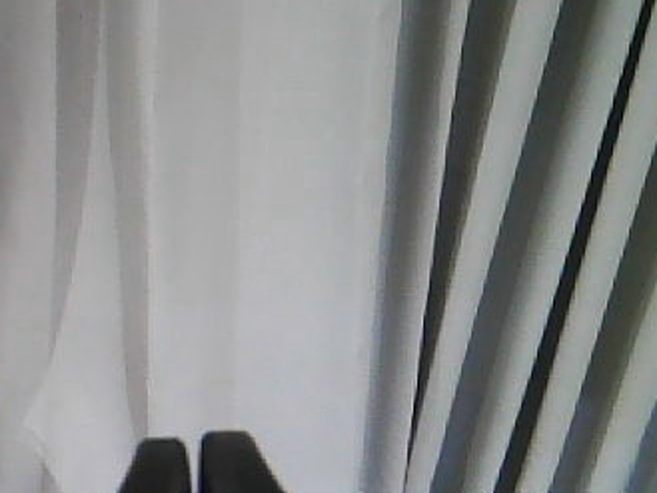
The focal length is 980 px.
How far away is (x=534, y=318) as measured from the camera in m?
1.184

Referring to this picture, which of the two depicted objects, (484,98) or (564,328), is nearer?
(484,98)

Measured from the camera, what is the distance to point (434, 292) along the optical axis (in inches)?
45.97

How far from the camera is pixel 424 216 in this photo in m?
1.081

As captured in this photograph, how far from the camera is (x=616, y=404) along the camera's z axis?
1.277 m

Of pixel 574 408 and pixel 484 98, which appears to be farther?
pixel 574 408

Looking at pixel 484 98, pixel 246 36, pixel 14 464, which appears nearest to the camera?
pixel 246 36

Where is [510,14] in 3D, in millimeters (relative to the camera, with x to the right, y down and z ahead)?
(174, -225, 1004)

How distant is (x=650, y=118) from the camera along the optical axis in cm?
107.1

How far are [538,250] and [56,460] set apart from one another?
1.882ft

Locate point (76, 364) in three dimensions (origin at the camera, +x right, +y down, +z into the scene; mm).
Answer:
(-251, 119, 969)

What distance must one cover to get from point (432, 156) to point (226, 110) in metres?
0.245

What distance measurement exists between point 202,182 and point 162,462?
815 mm

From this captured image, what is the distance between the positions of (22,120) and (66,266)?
5.90 inches

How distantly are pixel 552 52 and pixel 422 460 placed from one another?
1.683ft

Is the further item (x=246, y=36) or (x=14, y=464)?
(x=14, y=464)

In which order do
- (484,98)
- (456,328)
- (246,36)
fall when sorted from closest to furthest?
(246,36), (484,98), (456,328)

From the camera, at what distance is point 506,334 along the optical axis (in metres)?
1.210

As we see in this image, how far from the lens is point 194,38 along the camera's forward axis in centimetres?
85.4

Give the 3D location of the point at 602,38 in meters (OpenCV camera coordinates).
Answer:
(0.265, -0.204, 1.030)

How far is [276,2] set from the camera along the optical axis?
88.3 centimetres

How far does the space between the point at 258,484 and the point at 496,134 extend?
980mm

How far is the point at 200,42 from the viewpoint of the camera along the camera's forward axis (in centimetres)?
86.2
